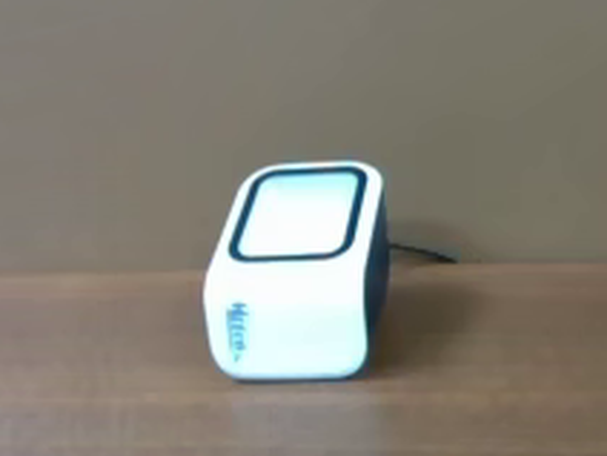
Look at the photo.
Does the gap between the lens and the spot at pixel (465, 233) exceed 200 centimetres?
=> No
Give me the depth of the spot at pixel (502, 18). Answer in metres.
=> 0.564 metres
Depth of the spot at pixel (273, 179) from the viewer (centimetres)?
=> 57.8 centimetres
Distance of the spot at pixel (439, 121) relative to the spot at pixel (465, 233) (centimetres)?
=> 7.9 centimetres
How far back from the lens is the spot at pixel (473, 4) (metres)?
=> 0.566 metres
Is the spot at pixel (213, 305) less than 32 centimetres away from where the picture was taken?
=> No
